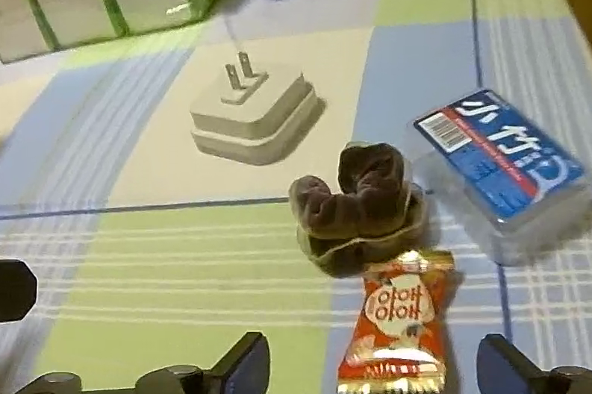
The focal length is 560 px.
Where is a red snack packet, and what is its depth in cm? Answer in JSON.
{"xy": [396, 353], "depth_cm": 20.7}
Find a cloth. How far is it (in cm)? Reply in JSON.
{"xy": [159, 248], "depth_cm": 28.2}
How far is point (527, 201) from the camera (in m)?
0.232
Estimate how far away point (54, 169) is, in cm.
34.4
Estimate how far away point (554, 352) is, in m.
0.214
